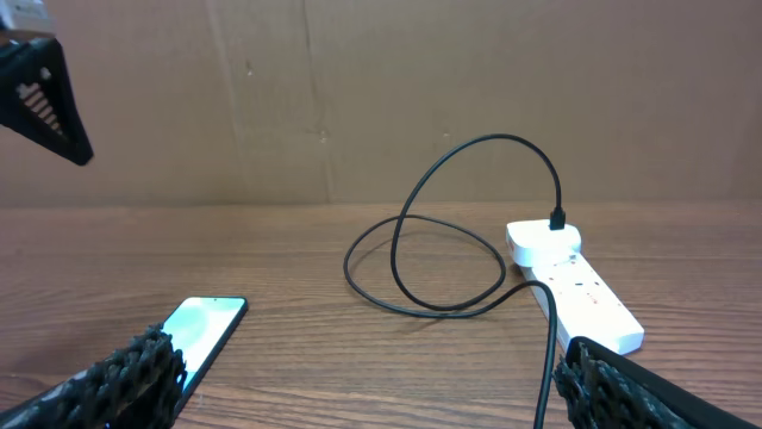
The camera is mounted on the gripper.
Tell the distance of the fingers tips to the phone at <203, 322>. about 13.7 in
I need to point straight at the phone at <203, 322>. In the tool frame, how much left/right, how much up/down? left by 7.0 in, then down by 7.5 in
